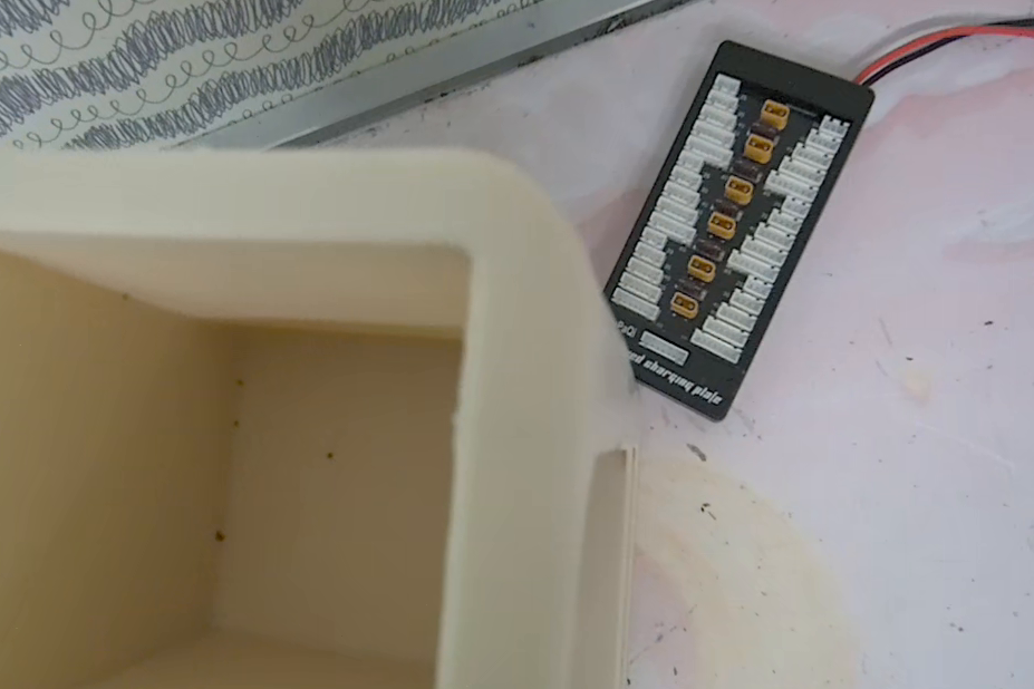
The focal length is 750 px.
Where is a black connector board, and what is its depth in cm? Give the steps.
Location: (772, 124)
Edge pixels: (650, 384), (800, 65)
Apparent span = √((800 − 650)² + (384 − 65)²) = 353 px
Real span ≈ 14.2 cm
Distance from the camera = focal length × real span ÷ apparent span = 750 × 14.2 ÷ 353 = 30.2 cm
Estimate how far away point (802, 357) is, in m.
0.318
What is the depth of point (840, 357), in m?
0.314
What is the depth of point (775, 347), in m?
0.322
